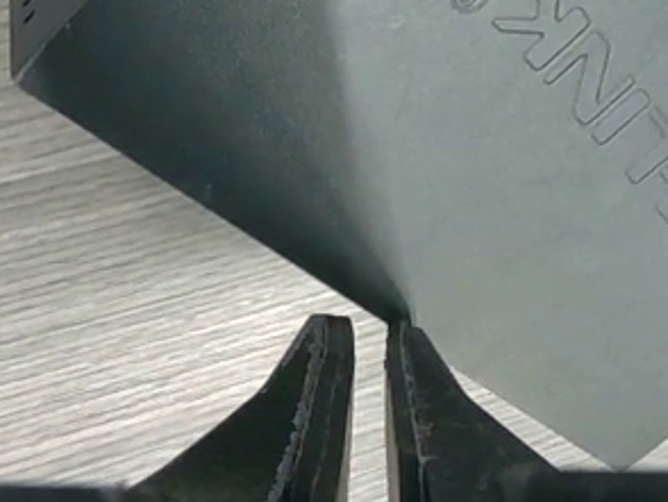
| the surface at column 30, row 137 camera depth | 13.6 cm |
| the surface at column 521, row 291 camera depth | 14.5 cm |
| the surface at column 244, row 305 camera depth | 17.0 cm |
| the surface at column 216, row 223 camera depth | 15.6 cm |
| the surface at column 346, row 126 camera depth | 11.8 cm |
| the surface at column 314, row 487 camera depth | 8.1 cm |
